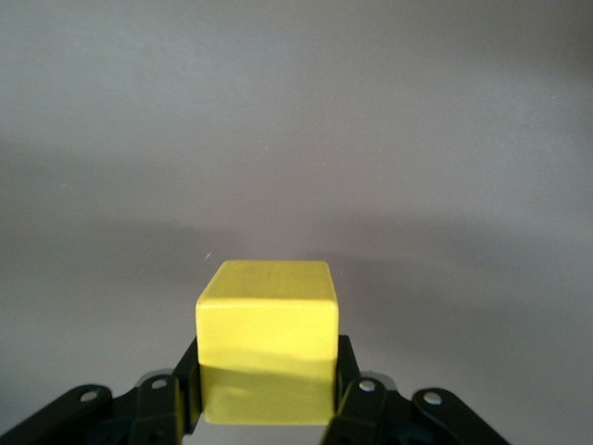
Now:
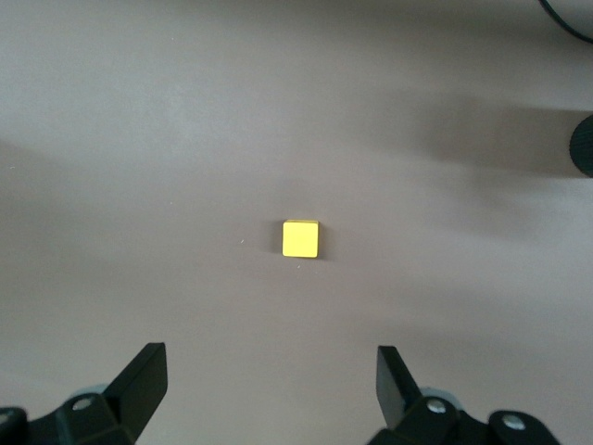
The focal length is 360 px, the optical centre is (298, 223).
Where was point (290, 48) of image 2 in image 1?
out of view
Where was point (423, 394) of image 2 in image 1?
on the gripper
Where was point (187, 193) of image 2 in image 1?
[91, 165]
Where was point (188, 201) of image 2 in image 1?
[95, 181]
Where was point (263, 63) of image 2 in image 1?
out of view
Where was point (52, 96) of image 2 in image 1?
out of view
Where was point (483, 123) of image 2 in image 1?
out of view
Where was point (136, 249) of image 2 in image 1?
[8, 274]
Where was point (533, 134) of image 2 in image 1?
out of view
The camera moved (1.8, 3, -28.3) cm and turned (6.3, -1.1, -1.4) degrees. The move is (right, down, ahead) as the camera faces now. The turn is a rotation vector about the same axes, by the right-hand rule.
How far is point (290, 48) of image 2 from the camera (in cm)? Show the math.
In image 1: out of view, so can't triangulate
Depth ~ 53.8 cm
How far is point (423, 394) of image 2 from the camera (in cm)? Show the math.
In image 1: it moves with the camera, so can't triangulate
Depth ~ 11.3 cm
